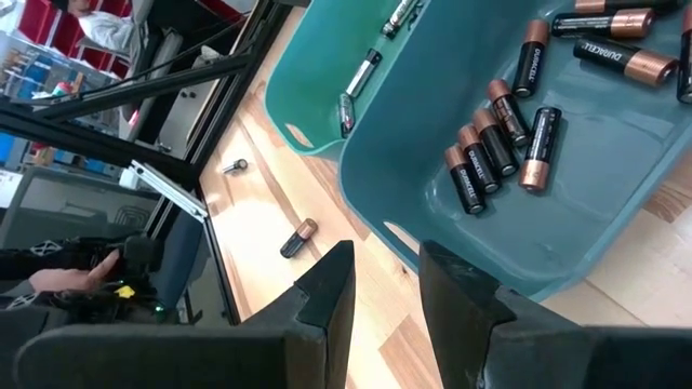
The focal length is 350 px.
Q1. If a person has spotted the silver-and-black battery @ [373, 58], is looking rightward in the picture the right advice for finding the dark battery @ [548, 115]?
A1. Yes.

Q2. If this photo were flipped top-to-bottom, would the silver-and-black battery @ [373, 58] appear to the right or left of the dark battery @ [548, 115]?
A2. Left.

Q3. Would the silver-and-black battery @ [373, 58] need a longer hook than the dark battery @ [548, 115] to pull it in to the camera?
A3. Yes.

